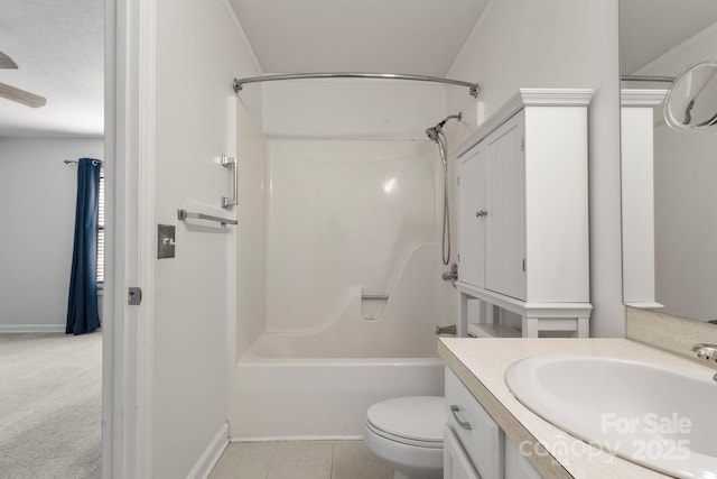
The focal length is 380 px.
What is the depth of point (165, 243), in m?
1.328
